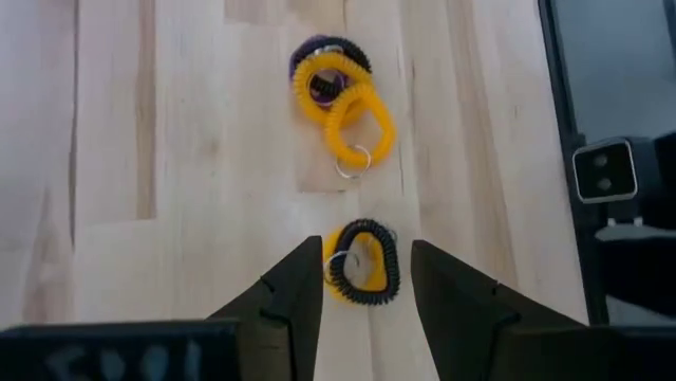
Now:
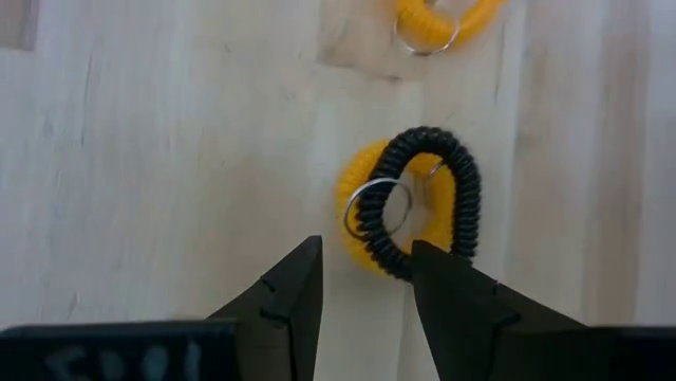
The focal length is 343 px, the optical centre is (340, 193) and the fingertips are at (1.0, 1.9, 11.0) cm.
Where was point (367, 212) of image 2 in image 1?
[335, 270]
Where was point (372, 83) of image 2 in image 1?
[329, 196]
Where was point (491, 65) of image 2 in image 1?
[396, 171]
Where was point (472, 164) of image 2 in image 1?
[387, 236]
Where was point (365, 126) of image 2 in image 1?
[328, 221]
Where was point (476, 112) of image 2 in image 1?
[392, 201]
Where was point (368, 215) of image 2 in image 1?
[336, 272]
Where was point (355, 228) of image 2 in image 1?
[330, 279]
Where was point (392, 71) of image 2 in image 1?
[339, 187]
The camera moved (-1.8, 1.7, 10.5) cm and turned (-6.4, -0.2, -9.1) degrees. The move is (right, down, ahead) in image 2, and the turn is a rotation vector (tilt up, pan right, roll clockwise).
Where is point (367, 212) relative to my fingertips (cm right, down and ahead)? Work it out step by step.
Same point in image 1: (335, 270)
Lens distortion: small
Corrected for the turn = (335, 270) rotated by (6.4, 0.2, 9.1) degrees = (327, 229)
Disparity in x = 327 − 367 = -40 px
Pixels from centre = 327 − 340 = -13 px
Depth = (focal length × move right − pixels from centre × move ahead) ÷ disparity = (343 × (-1.8) − (-13) × 10.5) ÷ (-40) = (-617.4 − (-136.5)) ÷ (-40) = -480.9 ÷ (-40) = 12.0 cm
Right of the camera = (x − centre x) × depth ÷ focal length = (367 − 340) × 12.0 ÷ 343 = 0.9 cm
Down from the camera = (y − centre y) × depth ÷ focal length = (212 − 193) × 12.0 ÷ 343 = 0.7 cm
From the fingertips = (right, down, depth) − fingertips = (0.9, 0.7, 12.0) − (1.0, 1.9, 11.0) = (-0.1, -1.2, 1.0) cm
If I closed now, would that point be between the fingertips? maybe
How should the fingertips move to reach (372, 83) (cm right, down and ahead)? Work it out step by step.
Same point in image 1: (329, 196)
Lens distortion: small
Corrected for the turn = (329, 196) rotated by (6.4, 0.2, 9.1) degrees = (333, 156)
Disparity in y = 156 − 83 = 73 px
Pixels from centre = 156 − 193 = -37 px
Depth = (focal length × move down − pixels from centre × move ahead) ÷ disparity = (343 × 1.7 − (-37) × 10.5) ÷ 73 = (583.1 − (-388.5)) ÷ 73 = 971.6 ÷ 73 = 13.3 cm
Right of the camera = (x − centre x) × depth ÷ focal length = (372 − 340) × 13.3 ÷ 343 = 1.2 cm
Down from the camera = (y − centre y) × depth ÷ focal length = (83 − 193) × 13.3 ÷ 343 = -4.3 cm
From the fingertips = (right, down, depth) − fingertips = (1.2, -4.3, 13.3) − (1.0, 1.9, 11.0) = (0.2, -6.2, 2.3) cm
If I closed now, would that point be between the fingertips? no
